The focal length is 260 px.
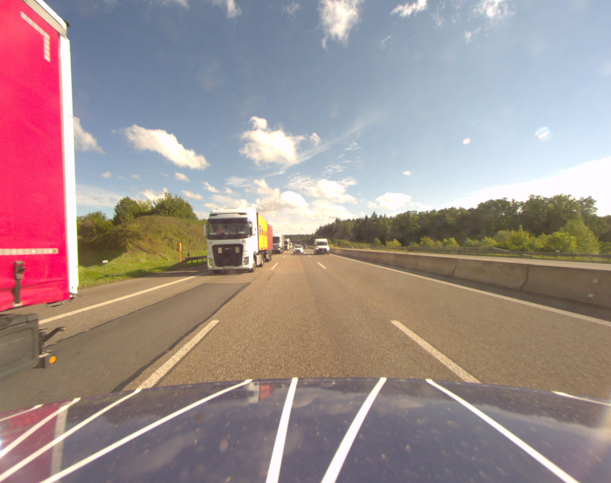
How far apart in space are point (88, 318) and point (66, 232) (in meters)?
4.90

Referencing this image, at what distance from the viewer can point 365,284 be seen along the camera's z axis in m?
10.6

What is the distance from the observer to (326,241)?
144ft

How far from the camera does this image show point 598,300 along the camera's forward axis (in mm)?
6117

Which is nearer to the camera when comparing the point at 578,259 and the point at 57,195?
the point at 57,195

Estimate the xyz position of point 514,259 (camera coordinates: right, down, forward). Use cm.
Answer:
(2150, 185, 2777)

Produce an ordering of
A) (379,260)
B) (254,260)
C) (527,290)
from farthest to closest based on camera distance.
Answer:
(379,260) > (254,260) > (527,290)

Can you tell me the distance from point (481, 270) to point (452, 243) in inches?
1985

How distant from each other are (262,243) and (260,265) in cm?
212

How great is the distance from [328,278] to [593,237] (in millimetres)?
57000

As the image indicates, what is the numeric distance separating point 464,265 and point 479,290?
2.49 meters

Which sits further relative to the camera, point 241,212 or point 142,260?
point 142,260

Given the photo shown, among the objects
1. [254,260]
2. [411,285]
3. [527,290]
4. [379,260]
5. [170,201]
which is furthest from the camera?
[170,201]

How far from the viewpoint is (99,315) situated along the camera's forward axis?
6.54m

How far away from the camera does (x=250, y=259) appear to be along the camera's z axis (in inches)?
563

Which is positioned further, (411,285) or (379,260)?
(379,260)

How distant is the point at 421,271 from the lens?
14.2 metres

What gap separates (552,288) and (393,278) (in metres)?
5.34

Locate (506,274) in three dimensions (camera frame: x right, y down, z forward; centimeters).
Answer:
(658, 108, 884)

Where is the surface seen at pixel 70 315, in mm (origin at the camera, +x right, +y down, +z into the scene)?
(-2456, 772, 2607)

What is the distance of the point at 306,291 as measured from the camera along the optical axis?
9.22 meters

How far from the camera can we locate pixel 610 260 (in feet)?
78.1

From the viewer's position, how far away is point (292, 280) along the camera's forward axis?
1217cm
